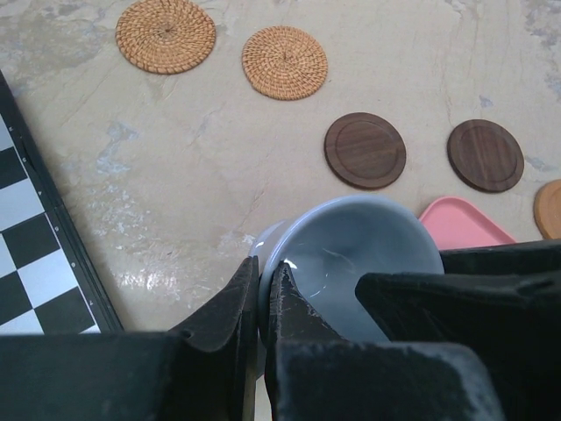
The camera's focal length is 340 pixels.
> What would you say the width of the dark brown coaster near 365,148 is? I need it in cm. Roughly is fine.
Just about 9 cm.
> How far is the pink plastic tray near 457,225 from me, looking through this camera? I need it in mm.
354 mm.
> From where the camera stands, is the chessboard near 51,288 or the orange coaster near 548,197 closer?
The chessboard is the nearer one.
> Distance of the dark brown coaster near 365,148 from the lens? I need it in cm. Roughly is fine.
It's roughly 36 cm from the lens.
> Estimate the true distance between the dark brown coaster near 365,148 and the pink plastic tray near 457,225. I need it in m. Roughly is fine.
~0.12 m
